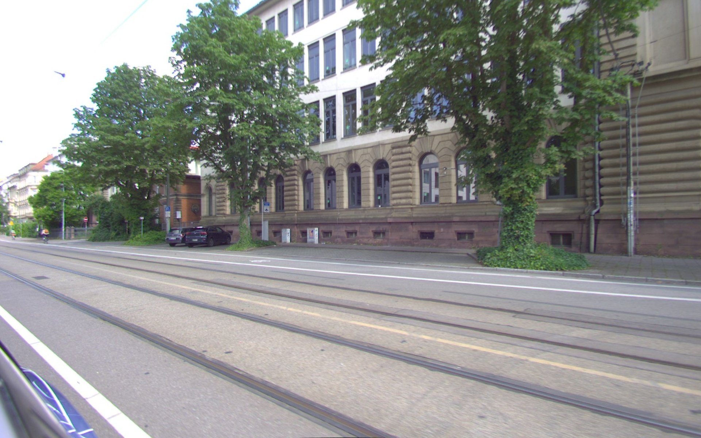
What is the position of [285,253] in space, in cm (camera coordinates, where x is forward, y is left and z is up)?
(2003, 329, -189)

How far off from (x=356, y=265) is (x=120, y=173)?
83.7ft

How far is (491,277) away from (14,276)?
14.5 m

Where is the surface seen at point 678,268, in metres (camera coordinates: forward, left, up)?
(10.79, -9.88, -1.46)

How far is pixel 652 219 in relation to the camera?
46.7 feet

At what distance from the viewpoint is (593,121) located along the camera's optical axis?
37.6 feet

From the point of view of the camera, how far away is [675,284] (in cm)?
892

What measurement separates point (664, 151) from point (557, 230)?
15.5 feet

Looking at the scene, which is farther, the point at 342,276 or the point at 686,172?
the point at 686,172

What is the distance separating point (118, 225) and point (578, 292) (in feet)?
144

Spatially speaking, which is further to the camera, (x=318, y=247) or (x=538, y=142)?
(x=318, y=247)

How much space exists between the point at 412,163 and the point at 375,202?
12.1 feet

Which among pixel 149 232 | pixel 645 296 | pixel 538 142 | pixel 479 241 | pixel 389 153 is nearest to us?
pixel 645 296

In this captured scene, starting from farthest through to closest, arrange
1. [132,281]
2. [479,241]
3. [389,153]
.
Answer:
[389,153], [479,241], [132,281]

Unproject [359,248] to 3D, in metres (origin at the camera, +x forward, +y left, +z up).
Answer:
(21.08, -0.83, -1.75)

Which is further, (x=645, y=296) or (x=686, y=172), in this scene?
(x=686, y=172)

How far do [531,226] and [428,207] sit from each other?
883cm

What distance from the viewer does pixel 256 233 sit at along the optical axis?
1224 inches

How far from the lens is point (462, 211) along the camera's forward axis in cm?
1943

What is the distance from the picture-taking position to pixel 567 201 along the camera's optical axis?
16414 millimetres

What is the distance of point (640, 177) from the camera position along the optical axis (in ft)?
47.1

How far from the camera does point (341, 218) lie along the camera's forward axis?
24.8 metres

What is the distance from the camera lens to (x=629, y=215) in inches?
568
